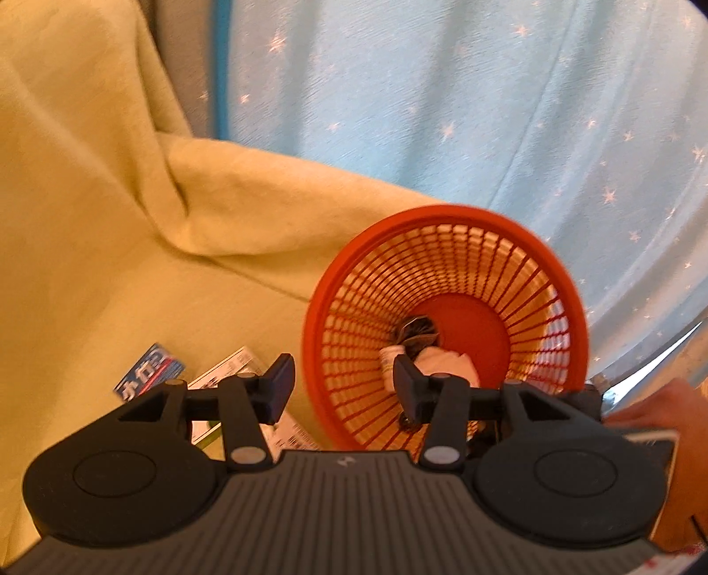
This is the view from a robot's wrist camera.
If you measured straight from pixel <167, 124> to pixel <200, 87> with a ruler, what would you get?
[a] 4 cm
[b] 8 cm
b
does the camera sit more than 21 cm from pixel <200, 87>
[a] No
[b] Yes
b
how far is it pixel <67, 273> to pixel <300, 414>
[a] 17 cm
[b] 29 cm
b
